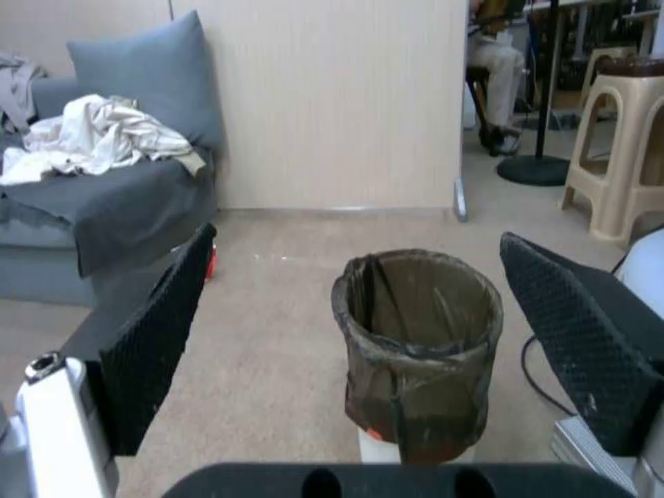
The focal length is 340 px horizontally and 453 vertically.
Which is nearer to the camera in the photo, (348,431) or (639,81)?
(348,431)

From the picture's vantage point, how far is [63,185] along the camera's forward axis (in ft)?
3.761

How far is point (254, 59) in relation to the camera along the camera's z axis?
152.9 cm

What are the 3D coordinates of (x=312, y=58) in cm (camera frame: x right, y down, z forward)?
(-9.1, -63.0, 148.1)

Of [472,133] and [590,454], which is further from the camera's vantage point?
[472,133]

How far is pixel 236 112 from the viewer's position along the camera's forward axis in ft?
5.298

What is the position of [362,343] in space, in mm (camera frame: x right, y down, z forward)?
(39, 95, 452)

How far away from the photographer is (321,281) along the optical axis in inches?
44.84

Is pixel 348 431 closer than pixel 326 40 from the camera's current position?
Yes

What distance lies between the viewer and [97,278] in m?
1.079

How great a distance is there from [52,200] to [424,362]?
3.886 ft

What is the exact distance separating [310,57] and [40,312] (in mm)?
1231

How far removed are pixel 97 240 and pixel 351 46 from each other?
3.617ft

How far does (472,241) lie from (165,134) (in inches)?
50.54

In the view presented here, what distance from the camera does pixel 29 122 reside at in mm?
1606

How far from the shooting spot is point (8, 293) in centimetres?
117.7

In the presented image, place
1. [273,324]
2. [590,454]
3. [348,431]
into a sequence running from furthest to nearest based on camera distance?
[273,324] → [348,431] → [590,454]

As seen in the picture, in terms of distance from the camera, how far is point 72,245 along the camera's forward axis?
39.61 inches

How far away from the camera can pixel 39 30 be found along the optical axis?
1635 mm

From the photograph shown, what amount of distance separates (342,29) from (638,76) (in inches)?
41.09

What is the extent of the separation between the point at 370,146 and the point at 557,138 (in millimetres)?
1676

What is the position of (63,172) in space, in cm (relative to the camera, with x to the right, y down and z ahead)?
(-99.4, -21.1, 122.4)

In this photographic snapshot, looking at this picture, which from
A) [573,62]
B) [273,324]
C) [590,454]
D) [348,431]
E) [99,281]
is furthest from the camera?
[573,62]
